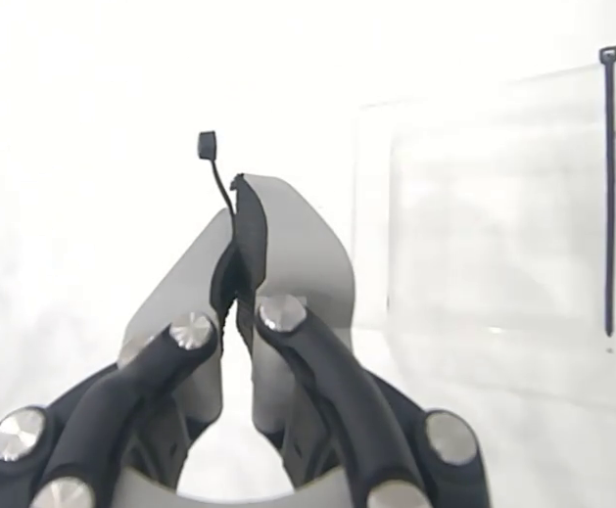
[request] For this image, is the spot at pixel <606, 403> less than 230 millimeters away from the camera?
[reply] yes
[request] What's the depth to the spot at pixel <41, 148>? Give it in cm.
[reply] It's about 37.0 centimeters away.
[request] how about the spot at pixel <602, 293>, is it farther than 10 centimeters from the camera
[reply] yes
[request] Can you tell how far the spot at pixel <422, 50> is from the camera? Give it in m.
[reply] 0.215 meters, roughly.
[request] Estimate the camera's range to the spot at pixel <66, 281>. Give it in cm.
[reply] It's about 34.9 centimeters away.
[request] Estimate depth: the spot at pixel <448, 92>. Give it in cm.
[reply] Somewhere near 20.7 centimeters.
